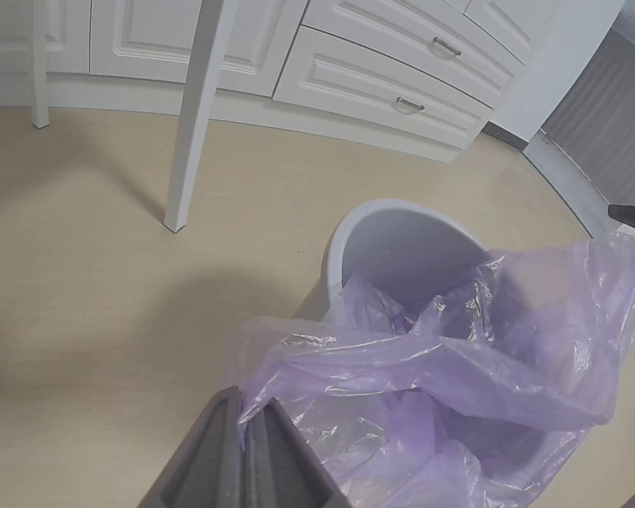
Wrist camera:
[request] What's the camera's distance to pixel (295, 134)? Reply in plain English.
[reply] About 77.3 centimetres from the camera.
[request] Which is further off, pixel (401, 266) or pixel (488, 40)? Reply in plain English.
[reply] Pixel (488, 40), I'd say.
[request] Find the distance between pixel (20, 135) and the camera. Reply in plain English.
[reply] Somewhere near 37.3 centimetres.
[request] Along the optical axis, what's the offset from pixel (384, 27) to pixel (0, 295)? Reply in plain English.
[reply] I'd say -35.4 centimetres.
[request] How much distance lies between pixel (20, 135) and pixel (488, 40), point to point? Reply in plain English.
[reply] I'd say 115.8 centimetres.
